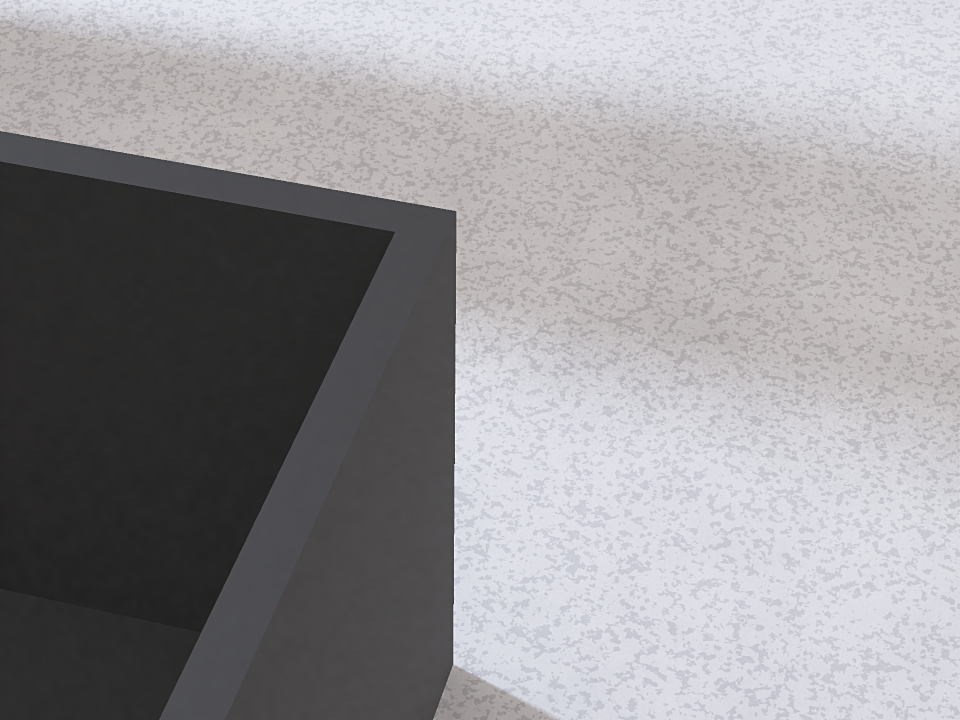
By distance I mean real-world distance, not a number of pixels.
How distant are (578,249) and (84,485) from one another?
17.1 centimetres

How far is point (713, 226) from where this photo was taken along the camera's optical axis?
570 mm

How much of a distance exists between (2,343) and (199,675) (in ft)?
0.452

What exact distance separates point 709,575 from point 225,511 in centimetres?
11.2

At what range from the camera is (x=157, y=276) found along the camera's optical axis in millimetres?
395

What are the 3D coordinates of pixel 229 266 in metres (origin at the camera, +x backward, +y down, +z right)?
(-0.388, -0.017, -0.045)

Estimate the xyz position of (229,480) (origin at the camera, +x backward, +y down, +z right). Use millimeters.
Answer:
(-425, 24, -49)

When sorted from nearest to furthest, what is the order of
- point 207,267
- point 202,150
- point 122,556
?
point 207,267 → point 122,556 → point 202,150

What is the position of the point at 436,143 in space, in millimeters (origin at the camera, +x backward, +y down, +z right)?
(-596, -59, -12)

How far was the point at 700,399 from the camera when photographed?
520 mm

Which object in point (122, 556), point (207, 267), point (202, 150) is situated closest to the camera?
point (207, 267)

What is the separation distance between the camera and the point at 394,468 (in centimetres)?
36.7

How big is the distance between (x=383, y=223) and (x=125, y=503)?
0.325 ft

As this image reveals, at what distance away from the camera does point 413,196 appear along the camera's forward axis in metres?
0.578

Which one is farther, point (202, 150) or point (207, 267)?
point (202, 150)

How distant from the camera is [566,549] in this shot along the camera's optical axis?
0.482 metres

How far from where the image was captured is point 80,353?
1.355 feet

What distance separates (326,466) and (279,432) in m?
0.084

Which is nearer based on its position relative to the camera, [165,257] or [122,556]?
[165,257]

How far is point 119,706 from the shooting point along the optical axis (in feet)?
1.455

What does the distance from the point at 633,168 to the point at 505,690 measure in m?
0.186

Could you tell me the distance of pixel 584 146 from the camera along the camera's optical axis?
0.596m
